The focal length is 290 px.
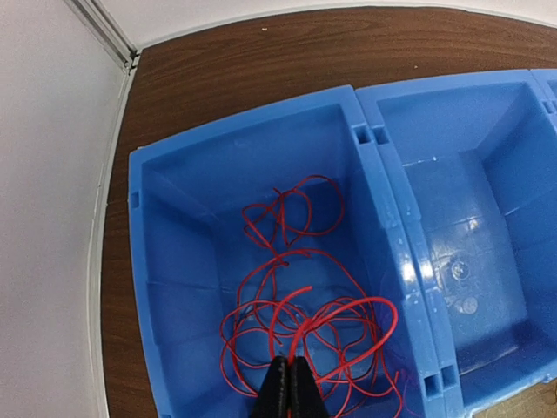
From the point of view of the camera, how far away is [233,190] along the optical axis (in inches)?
9.40

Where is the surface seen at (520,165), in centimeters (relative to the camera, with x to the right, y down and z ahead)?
(19.9, -4.5, 19.2)

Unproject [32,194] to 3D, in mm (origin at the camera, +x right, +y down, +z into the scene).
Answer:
(-286, -27, 245)

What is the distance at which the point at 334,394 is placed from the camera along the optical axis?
215 mm

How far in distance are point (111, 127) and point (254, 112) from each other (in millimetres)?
321

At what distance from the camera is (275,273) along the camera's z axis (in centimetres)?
25.2

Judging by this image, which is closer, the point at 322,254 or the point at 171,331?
the point at 171,331

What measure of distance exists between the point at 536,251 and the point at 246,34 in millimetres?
423

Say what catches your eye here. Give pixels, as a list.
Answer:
- red wire (305,331)

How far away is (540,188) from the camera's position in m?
0.173

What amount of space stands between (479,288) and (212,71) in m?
0.387

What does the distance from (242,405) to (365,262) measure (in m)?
0.157

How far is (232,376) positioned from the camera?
0.217 metres

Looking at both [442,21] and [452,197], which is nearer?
[452,197]

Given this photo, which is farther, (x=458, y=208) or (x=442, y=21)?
(x=442, y=21)

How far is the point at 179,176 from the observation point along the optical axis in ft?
0.647

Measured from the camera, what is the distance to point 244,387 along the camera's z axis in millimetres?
221

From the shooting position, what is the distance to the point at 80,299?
0.300m
